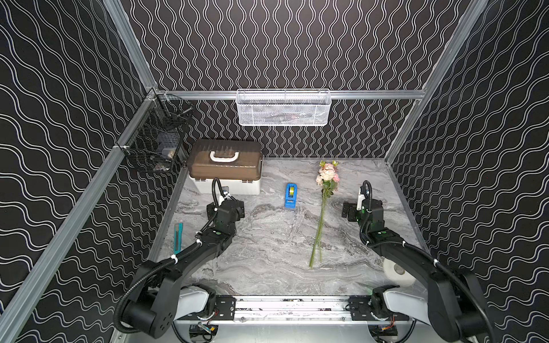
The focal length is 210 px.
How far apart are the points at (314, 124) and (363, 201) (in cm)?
40.3
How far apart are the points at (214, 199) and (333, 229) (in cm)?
56.0
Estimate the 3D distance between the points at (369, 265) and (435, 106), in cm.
72.1
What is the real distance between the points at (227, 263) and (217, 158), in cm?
44.1
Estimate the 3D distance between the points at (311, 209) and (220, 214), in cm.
49.2
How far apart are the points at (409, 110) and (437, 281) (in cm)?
86.2
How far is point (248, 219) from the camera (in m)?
0.98
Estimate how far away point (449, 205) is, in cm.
80.8
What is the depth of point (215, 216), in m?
0.68
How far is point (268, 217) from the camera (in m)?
0.99
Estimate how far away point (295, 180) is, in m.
1.13
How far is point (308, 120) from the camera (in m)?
0.91
